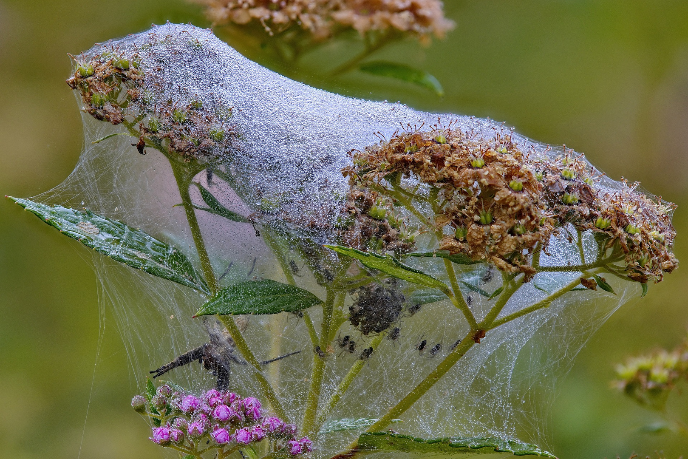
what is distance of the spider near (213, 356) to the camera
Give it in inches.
About 5.9 inches.
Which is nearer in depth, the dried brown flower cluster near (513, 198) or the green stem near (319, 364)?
The dried brown flower cluster is the nearer one.
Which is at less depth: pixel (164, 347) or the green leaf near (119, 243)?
The green leaf near (119, 243) is the nearer one.
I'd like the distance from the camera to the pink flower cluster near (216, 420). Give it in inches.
About 5.3 inches from the camera.
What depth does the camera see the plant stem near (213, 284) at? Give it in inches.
Approximately 5.3 inches.
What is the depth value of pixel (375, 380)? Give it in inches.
Its depth is about 6.5 inches.
